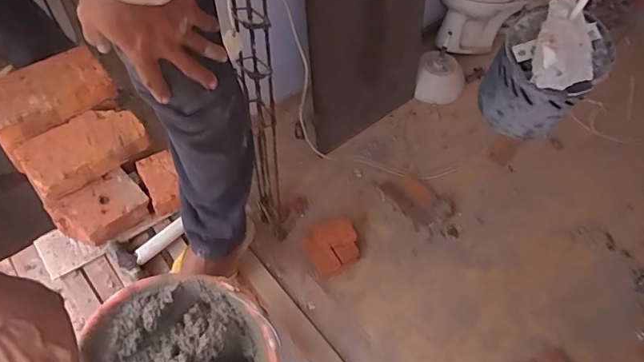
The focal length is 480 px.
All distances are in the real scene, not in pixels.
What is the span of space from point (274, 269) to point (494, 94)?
18.91 inches

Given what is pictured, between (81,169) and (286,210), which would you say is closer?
(81,169)

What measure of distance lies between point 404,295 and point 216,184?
6.849ft

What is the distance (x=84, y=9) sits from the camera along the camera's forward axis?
0.461 metres

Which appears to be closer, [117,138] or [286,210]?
[117,138]

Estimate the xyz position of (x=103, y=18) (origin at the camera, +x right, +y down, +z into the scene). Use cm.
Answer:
(-20.6, -15.4, 45.1)

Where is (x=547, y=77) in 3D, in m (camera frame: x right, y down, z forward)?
(0.277, -0.128, 0.575)

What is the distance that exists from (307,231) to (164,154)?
2.016m

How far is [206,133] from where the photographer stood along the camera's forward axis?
60.3cm

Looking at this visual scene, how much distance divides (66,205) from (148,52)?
50.2 centimetres

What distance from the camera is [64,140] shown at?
866 mm

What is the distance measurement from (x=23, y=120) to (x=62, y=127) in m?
0.062

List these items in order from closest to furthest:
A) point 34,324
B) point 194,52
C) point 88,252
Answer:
1. point 34,324
2. point 194,52
3. point 88,252

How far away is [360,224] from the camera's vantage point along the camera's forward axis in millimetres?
2807

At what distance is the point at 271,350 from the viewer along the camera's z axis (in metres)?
0.616

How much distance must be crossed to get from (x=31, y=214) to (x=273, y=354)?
2207 millimetres

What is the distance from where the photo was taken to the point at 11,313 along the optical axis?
0.420 m

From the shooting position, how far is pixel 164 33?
46.4 cm

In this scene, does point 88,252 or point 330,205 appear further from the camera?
point 330,205

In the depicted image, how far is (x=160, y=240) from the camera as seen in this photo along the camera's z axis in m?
0.882

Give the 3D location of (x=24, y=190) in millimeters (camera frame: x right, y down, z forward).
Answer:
(-1455, 46, 2362)

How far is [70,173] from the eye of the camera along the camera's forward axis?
2.744ft

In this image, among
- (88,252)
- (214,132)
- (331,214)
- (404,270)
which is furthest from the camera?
(331,214)
